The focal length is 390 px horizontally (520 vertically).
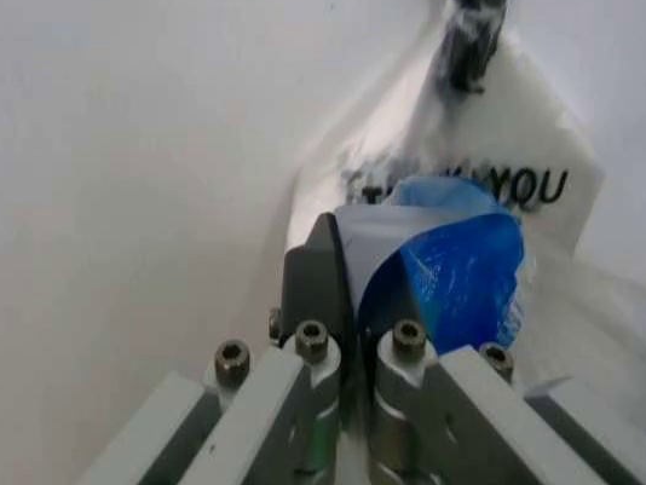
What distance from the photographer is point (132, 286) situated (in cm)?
38.3

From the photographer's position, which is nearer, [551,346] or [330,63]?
[330,63]

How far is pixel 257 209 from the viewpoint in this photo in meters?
0.385

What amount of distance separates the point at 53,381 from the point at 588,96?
60.7 centimetres

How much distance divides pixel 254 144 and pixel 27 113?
191mm

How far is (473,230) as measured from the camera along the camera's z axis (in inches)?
5.44

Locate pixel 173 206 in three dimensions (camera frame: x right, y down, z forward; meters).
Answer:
(-0.142, -0.026, 0.366)

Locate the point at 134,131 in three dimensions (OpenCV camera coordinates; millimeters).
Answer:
(-166, -73, 337)

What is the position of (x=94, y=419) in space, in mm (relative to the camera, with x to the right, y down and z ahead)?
(-256, 148, 426)

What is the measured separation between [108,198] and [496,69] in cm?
37.3

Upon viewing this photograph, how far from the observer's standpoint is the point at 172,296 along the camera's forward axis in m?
0.396

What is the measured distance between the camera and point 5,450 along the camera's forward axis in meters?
0.416

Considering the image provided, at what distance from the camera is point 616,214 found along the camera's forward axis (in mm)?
488

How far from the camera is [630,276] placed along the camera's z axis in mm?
529

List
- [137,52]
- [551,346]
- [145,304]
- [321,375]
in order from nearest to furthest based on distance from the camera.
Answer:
1. [321,375]
2. [137,52]
3. [145,304]
4. [551,346]

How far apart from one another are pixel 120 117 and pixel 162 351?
7.43 inches

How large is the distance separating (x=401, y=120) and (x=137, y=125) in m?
0.233

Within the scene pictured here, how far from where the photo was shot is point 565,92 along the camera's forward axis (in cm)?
41.9

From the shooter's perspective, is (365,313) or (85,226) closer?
(365,313)

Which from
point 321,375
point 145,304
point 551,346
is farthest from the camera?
point 551,346

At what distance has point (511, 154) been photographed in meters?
0.407

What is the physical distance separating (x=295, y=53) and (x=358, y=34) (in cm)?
5.8
